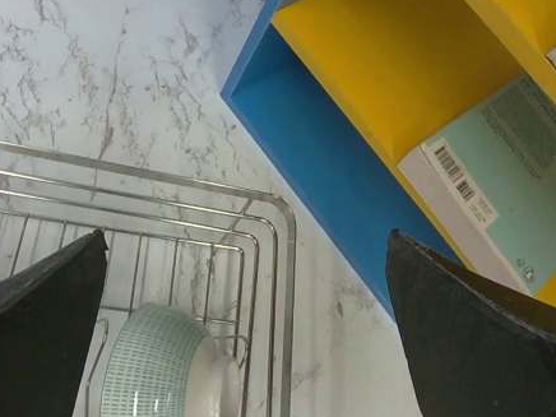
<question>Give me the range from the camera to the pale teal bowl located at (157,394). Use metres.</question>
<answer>~0.280 metres</answer>
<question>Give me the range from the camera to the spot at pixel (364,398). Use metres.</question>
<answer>~0.458 metres</answer>
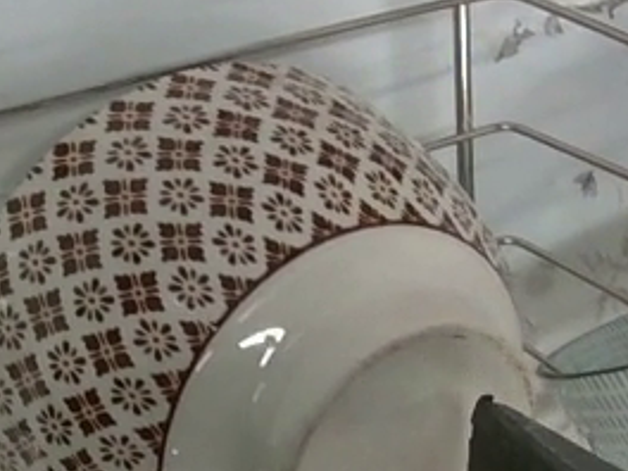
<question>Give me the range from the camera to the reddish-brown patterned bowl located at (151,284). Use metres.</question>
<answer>~0.145 metres</answer>
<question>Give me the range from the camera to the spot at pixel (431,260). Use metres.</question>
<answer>~0.159 metres</answer>
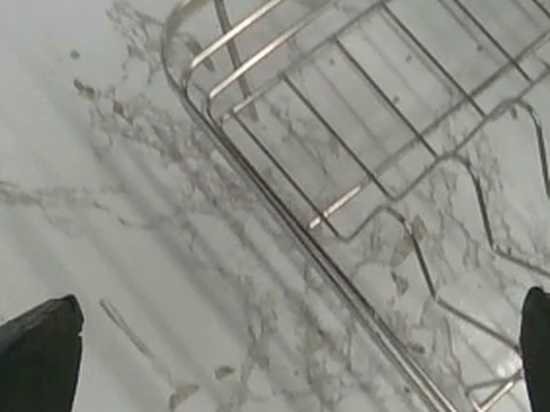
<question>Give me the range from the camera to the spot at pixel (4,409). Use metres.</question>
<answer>~0.114 metres</answer>
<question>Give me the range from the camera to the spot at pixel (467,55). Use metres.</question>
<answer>~0.385 metres</answer>
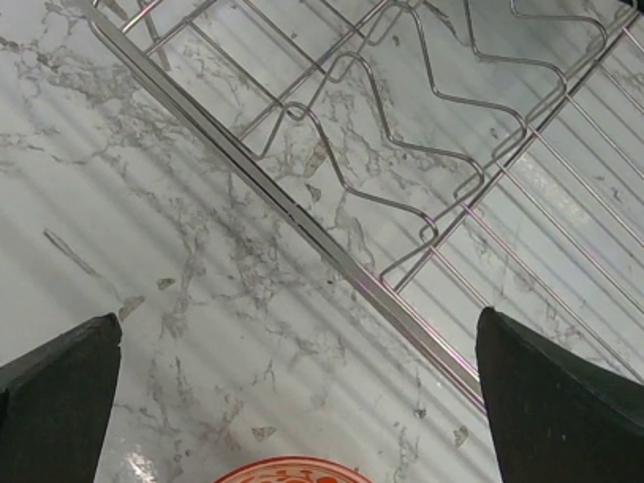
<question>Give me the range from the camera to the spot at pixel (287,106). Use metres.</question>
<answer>~0.341 metres</answer>
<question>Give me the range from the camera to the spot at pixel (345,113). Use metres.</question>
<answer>~0.348 metres</answer>
